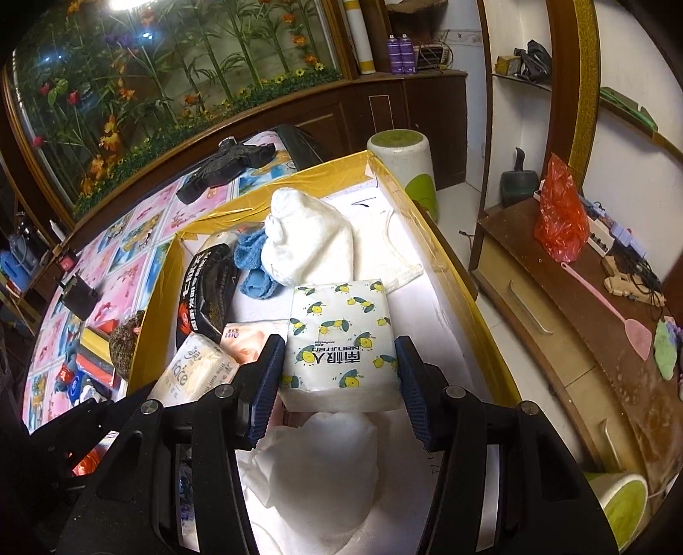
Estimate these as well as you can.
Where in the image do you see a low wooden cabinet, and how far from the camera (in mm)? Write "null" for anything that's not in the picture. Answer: 555,299, 530 mm
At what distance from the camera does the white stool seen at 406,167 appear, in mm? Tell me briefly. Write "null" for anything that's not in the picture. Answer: The depth is 958 mm.
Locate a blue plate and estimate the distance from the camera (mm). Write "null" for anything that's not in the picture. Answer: null
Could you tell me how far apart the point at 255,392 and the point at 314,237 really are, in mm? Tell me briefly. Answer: Straight line: 110 mm.
